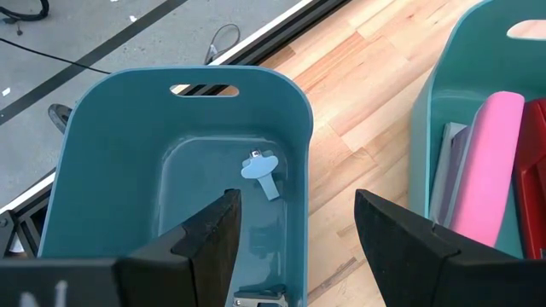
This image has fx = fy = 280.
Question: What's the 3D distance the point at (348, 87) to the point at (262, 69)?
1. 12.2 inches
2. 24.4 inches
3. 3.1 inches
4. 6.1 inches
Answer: 4

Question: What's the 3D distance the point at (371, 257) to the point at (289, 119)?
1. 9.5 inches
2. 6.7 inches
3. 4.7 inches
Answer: 2

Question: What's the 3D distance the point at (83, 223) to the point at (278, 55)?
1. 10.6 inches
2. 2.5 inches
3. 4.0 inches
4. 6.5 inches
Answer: 1

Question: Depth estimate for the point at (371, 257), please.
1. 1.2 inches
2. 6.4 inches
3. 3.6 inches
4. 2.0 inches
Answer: 3

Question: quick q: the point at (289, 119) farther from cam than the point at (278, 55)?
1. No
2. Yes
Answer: 1

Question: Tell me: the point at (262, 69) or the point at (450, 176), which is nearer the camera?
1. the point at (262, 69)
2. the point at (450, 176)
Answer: 1

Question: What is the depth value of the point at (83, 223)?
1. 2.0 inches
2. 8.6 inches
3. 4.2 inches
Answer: 2

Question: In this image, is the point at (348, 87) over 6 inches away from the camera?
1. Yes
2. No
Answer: 1

